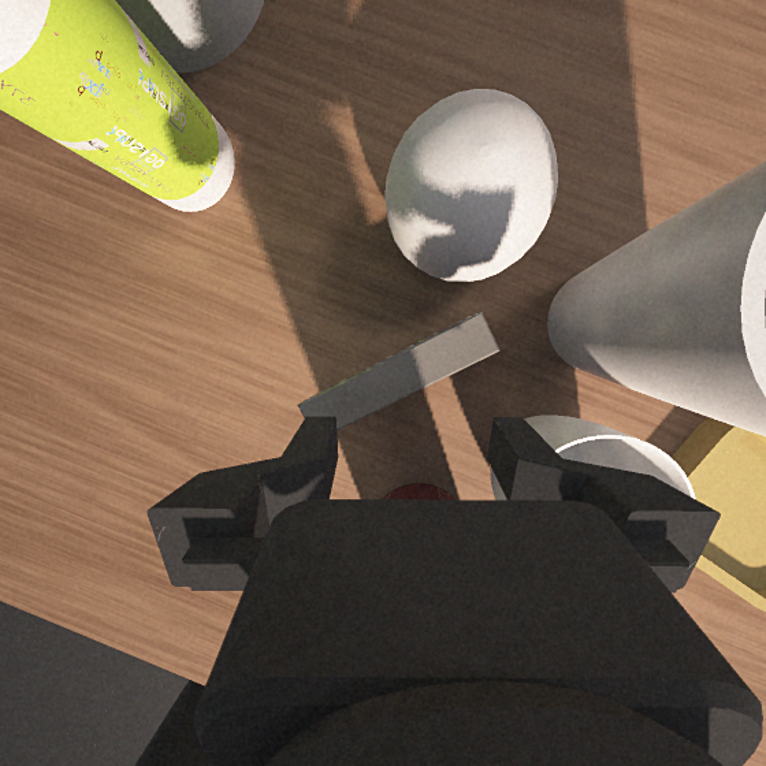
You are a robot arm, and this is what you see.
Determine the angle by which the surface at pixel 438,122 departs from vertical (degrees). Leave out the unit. 54
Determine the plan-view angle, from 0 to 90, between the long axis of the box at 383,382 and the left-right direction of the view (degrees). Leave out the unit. 27
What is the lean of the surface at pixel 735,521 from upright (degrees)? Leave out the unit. 90
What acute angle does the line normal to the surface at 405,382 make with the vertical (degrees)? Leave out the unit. 0
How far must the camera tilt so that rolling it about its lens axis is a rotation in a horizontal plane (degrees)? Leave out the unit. 8
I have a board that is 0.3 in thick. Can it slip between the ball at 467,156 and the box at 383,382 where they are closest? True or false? True
